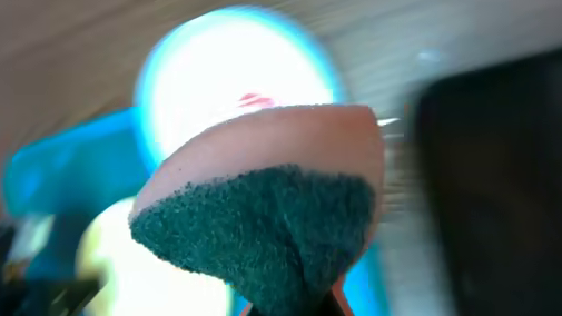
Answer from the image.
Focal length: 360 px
Query: As seen in the photo, which lies farther from the camera: the surface at <417, 233> or the sponge at pixel <264, 215>? Reply in plain English.
Result: Looks like the surface at <417, 233>.
Query: i need the depth for the surface at <166, 42>
Report lengths in mm. A rough figure will do. Reply in plain English.
Result: Looks like 376 millimetres.
Query: Work out how far the surface at <513, 96> is from the camera's viewpoint. Report lengths in mm. A rough figure will do. Reply in plain English.
Result: The surface at <513, 96> sits about 279 millimetres away.
Query: Is the surface at <143, 120> nearer to the point the photo was taken from than the surface at <500, 9>? Answer yes or no.
Result: no
Query: the depth at the surface at <79, 12>? Report lengths in mm. A rough figure will do. Reply in plain English.
Result: About 408 millimetres.
Query: Tell me the distance from the camera to the surface at <38, 125>. Report lengths in mm. A rough figure will do. Reply in plain English.
Result: Roughly 441 millimetres from the viewpoint.
Query: Say how far the sponge at pixel <264, 215> is from the surface at <417, 233>. Report lengths in mm. A rough figure will do. Reply in plain English.
Result: About 279 millimetres.
Query: Distance of the surface at <513, 96> relative to the surface at <79, 12>? Report lengths in mm. A rough figure will do. Reply in plain English.
Result: I get 442 millimetres.
